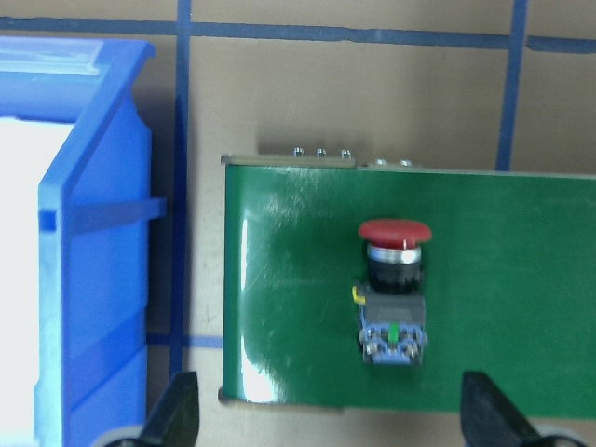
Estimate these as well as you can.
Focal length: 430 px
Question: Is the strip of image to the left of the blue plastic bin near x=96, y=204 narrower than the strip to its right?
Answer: Yes.

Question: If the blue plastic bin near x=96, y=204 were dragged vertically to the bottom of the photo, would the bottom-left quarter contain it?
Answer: Yes.

